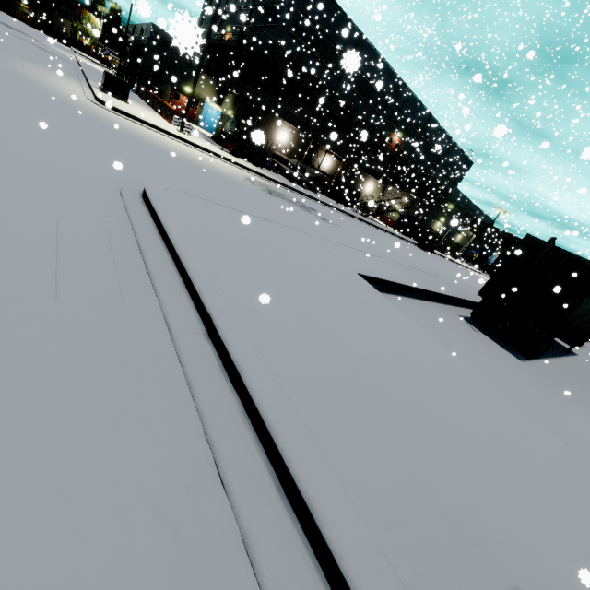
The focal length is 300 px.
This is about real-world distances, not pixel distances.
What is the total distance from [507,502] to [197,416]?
3243 millimetres

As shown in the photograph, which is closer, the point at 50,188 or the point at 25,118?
the point at 50,188

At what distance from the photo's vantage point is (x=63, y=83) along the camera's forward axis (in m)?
15.0

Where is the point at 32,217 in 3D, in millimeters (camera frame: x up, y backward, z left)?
(1028, -3893, 3461)

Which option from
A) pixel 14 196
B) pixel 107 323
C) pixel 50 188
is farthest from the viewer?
pixel 50 188

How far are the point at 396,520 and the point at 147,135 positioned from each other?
53.3ft

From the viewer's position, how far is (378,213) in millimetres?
34531

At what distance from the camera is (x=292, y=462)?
223 centimetres

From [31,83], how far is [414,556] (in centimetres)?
1747

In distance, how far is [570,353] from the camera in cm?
1939

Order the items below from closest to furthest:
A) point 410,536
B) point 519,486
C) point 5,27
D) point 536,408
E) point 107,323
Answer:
point 410,536, point 107,323, point 519,486, point 536,408, point 5,27

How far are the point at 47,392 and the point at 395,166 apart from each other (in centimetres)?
4586

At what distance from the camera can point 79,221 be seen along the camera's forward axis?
433 centimetres

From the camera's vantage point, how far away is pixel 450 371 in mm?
5387

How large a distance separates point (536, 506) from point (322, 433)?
2.63 metres

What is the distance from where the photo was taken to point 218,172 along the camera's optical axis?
45.4ft

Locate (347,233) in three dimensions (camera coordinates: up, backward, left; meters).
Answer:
(3.48, -16.77, -2.96)

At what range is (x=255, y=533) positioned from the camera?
1.91 meters

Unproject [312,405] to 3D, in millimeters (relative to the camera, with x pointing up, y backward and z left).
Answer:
(-1080, -2893, -167)

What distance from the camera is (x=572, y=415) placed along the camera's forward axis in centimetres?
754

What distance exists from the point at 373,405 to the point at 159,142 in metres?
14.9

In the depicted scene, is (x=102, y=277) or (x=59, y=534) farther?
(x=102, y=277)

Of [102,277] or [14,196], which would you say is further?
[14,196]
